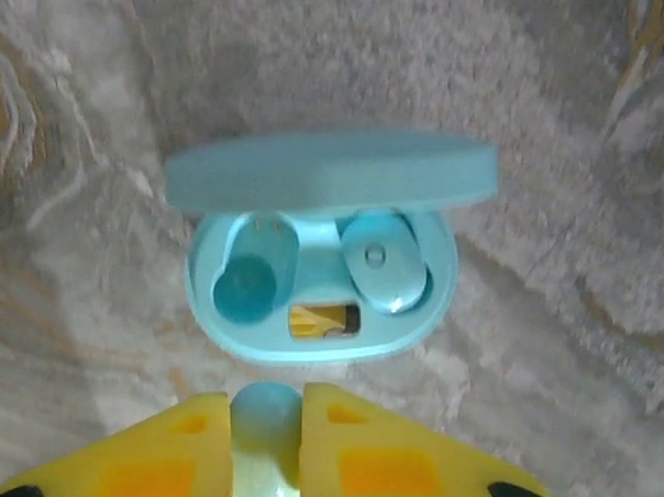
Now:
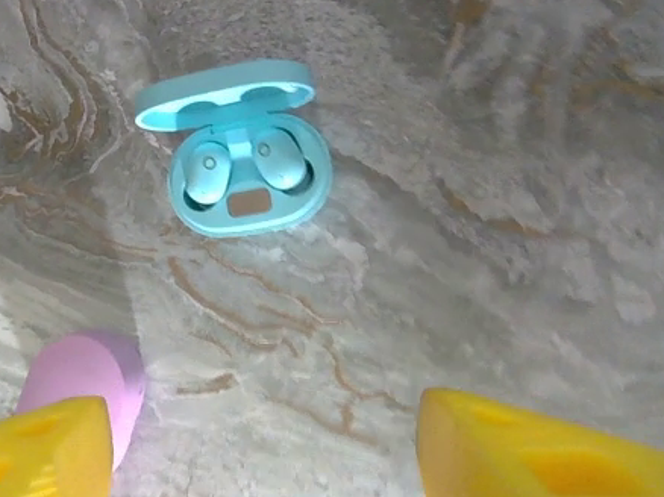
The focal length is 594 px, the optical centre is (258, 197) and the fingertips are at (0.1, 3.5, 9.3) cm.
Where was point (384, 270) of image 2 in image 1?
[489, 394]
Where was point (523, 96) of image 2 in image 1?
out of view
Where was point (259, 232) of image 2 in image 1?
[337, 361]
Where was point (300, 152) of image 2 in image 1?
[419, 251]
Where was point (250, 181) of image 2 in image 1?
[331, 286]
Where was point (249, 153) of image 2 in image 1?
[332, 242]
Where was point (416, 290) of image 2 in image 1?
[528, 420]
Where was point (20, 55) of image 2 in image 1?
out of view
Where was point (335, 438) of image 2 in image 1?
out of view
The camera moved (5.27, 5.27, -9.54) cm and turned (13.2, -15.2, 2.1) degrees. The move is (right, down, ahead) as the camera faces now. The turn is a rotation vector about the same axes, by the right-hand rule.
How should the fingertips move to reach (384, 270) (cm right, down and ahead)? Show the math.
Same point in image 1: (489, 394)
Lens distortion: small
With the camera's turn undone = (489, 394) rotated by (-13.2, 15.2, -2.1) degrees = (757, 600)
Disparity in x = 757 - 384 = 373 px
Pixels from centre = 757 - 258 = 499 px
Depth = (focal length * move right - pixels from centre * move ahead) / disparity = (594 * 5.27 - 499 * (-9.54)) / 373 = (3130.38 - (-4760.46)) / 373 = 7890.84 / 373 = 21.2 cm
Right of the camera = (x - centre x) * depth / focal length = (384 - 258) * 21.2 / 594 = 4.5 cm
Down from the camera = (y - centre y) * depth / focal length = (270 - 197) * 21.2 / 594 = 2.6 cm
From the fingertips = (right, down, depth) - fingertips = (4.5, 2.6, 21.2) - (0.1, 3.5, 9.3) = (4.4, -0.9, 11.9) cm
Between the fingers? no
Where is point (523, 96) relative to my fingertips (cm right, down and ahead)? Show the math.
Same point in image 1: out of view, so can't triangulate
Depth ~ 20.4 cm
Right of the camera = (x - centre x) * depth / focal length = (523 - 258) * 20.4 / 594 = 9.1 cm
Down from the camera = (y - centre y) * depth / focal length = (96 - 197) * 20.4 / 594 = -3.5 cm
From the fingertips = (right, down, depth) - fingertips = (9.1, -3.5, 20.4) - (0.1, 3.5, 9.3) = (9.0, -7.0, 11.1) cm
Between the fingers? no
